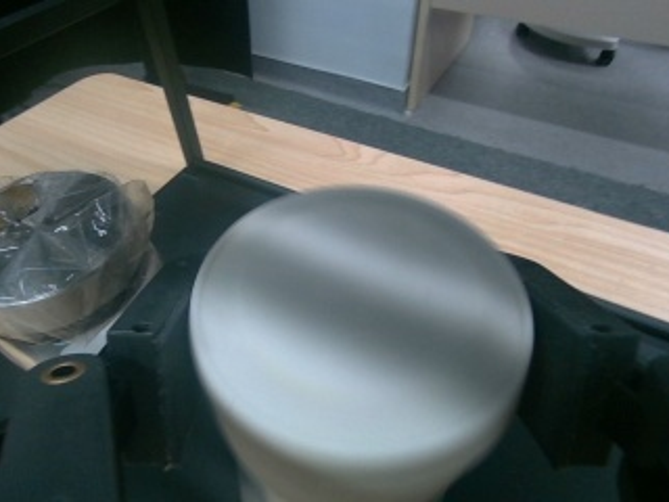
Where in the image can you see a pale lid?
(362, 335)

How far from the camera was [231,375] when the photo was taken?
0.072 m

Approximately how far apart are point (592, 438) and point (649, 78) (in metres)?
2.161

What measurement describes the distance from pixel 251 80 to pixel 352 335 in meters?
1.906

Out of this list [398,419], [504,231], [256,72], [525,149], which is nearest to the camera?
[398,419]

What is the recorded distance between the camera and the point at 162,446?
0.074 metres

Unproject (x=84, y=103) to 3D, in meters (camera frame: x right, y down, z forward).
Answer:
(-0.271, -0.160, 0.476)

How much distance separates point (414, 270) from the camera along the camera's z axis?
8.9cm

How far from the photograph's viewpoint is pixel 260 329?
78mm

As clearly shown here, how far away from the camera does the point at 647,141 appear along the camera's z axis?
1501 mm

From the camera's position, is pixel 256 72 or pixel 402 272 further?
pixel 256 72

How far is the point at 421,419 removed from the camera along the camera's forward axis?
0.069 m

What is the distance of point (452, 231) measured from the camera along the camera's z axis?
0.097m

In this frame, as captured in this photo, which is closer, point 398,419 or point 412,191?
point 398,419

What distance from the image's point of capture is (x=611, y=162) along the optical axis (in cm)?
143.0

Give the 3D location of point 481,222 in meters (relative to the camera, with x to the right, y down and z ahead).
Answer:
(0.104, -0.020, 0.328)

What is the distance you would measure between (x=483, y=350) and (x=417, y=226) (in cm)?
3.0

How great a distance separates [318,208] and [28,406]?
6.6 cm
